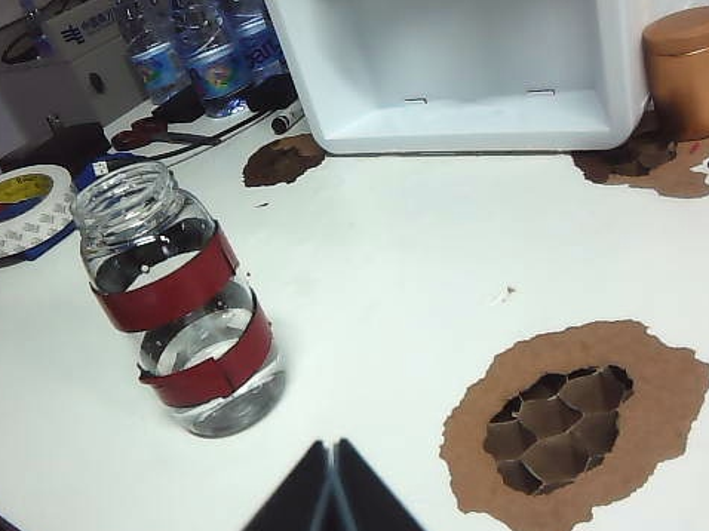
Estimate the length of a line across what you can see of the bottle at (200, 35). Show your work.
Actual size ≈ 5.6 cm
Edge pixels: (178, 46), (226, 24)
Size in the image = √((226 - 178)² + (46 - 24)²) = 53 px
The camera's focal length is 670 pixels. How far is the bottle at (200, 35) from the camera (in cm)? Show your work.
Distance from the camera = focal length × actual size / size in the image = 670 × 5.6 / 53 = 70.8 cm
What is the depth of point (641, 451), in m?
0.245
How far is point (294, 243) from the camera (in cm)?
46.5
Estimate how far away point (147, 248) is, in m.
0.285
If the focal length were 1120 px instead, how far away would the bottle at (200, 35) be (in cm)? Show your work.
Distance from the camera = focal length × actual size / size in the image = 1120 × 5.6 / 53 = 118.3 cm
